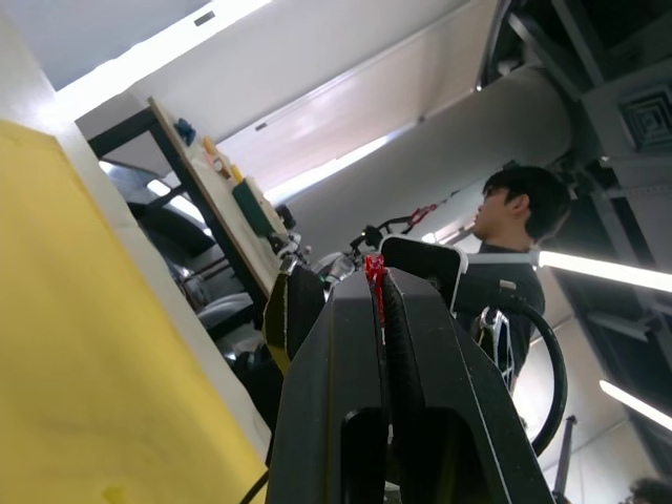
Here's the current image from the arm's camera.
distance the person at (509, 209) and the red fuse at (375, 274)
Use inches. 39.4
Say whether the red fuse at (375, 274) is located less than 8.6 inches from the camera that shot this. yes
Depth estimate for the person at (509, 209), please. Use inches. 39.4
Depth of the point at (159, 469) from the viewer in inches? 12.8
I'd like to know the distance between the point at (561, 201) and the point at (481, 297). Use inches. 36.6
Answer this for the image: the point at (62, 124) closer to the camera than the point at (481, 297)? no
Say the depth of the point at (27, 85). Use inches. 21.4
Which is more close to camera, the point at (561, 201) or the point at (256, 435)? point at (256, 435)
